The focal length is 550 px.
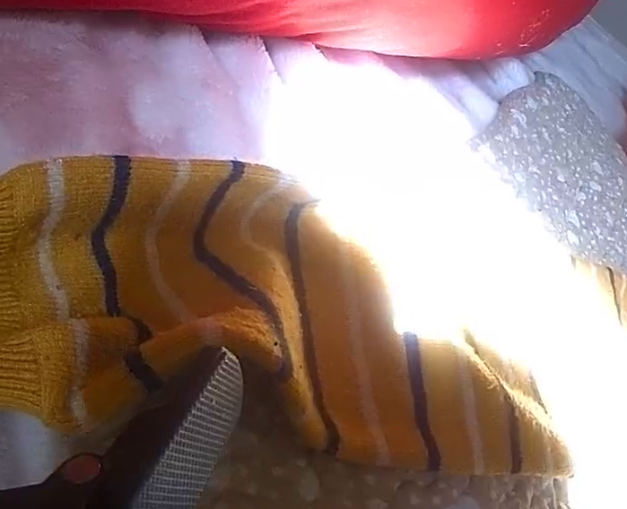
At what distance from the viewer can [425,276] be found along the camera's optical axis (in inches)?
9.93

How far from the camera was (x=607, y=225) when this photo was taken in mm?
416

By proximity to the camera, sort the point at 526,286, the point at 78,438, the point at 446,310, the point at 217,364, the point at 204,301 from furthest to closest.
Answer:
the point at 526,286 > the point at 446,310 > the point at 204,301 > the point at 78,438 > the point at 217,364

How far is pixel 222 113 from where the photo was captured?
0.24 metres

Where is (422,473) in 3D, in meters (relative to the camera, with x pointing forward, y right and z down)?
(0.185, 0.035, 0.079)

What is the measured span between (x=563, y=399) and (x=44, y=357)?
0.24 m

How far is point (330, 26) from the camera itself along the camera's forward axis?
26.8 cm

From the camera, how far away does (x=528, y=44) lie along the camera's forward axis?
0.41 meters

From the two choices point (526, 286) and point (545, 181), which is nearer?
point (526, 286)

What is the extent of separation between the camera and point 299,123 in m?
0.27

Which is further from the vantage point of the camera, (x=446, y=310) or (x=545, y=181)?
(x=545, y=181)

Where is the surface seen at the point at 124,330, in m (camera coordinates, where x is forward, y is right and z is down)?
(0.144, -0.052, 0.021)

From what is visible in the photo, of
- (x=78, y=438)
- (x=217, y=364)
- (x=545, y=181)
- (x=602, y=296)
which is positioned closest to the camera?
(x=217, y=364)

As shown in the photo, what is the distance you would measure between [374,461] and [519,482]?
0.08 metres

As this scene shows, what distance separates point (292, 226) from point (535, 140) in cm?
31.6

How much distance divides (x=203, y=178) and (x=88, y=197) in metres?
0.04

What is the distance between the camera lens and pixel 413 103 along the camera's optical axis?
34.2 centimetres

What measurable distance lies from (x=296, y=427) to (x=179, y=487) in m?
0.08

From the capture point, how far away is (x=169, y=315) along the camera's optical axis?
16.4cm

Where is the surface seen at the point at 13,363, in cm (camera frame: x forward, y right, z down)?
(12.0, -7.4, 2.7)

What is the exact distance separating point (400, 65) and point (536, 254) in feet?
0.53

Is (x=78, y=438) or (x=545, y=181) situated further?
(x=545, y=181)

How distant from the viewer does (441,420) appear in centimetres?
17.6
